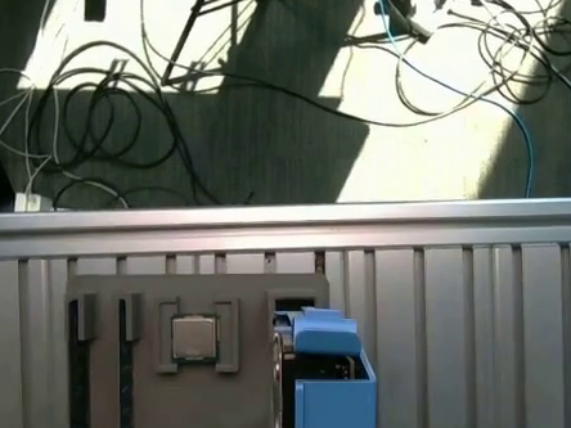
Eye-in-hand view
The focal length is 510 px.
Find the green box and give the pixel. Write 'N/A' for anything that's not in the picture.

N/A

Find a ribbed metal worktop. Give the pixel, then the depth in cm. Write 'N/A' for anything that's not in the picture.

column 516, row 397, 41 cm

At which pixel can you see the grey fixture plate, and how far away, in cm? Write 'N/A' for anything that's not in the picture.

column 210, row 415, 40 cm

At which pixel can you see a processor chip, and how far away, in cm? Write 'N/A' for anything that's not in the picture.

column 196, row 339, 39 cm

